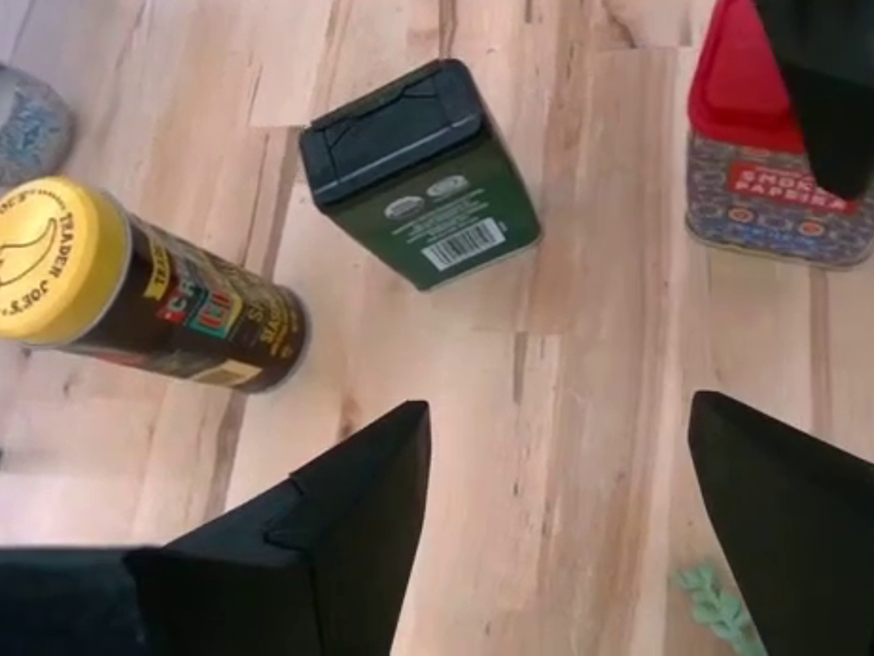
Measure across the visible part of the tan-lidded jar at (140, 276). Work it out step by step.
True size: about 4.4 cm
Opposite edges: (117, 362), (155, 227)
Size in the image = sqrt((155 - 117)^2 + (362 - 227)^2) = 140 px
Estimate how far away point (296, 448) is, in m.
0.252
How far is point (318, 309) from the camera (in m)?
0.266
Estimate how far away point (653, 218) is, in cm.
23.8
